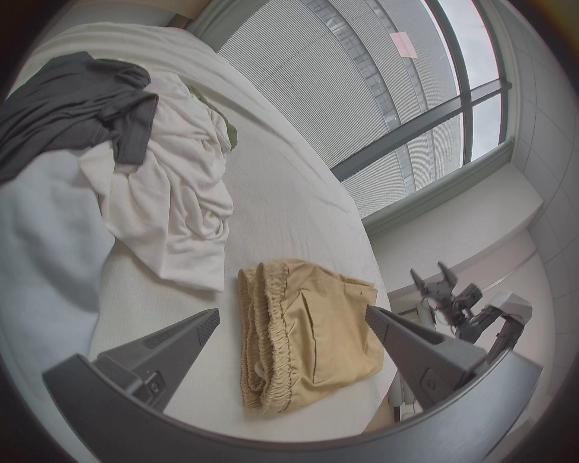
How far into the scene is the surface at (306, 196), counting from the camera? Give it in cm. Answer in a sentence.
Answer:
The photo places the surface at (306, 196) at a depth of 45.1cm.
How far away from the viewer does the surface at (353, 326) sit? Give it in cm. Answer in a sentence.
Answer:
Looking through the camera, the surface at (353, 326) is about 32.6cm away.
Tell me how far into the scene the surface at (286, 194) sits, measured from the camera. Give it in cm. Tell me briefly.
Answer:
Measured from the camera, the surface at (286, 194) is 35.9cm away.
At what distance from the camera does the surface at (155, 235) appear? Give it in cm. Answer in a sentence.
Answer:
The surface at (155, 235) has a depth from the camera of 10.3cm.
500cm — is the surface at (396, 298) closer than that to the camera?
Answer:
yes
